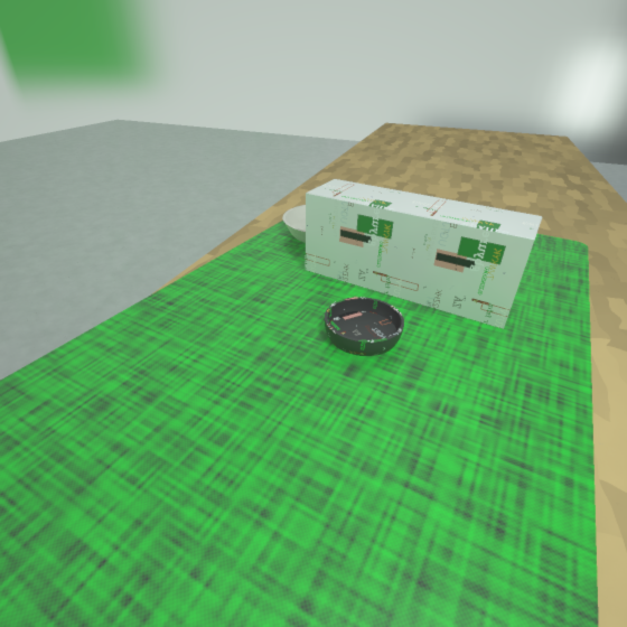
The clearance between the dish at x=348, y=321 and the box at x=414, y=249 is 4.0 centimeters.
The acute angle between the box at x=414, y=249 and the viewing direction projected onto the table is 60°.
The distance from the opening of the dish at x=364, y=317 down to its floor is 1.3 centimeters.
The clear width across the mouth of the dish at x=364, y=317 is 6.2 centimeters.
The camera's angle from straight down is 56°.
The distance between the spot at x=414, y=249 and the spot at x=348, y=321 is 9.0 centimeters.
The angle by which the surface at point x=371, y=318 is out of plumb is 89°.
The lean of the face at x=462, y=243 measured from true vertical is 0°.
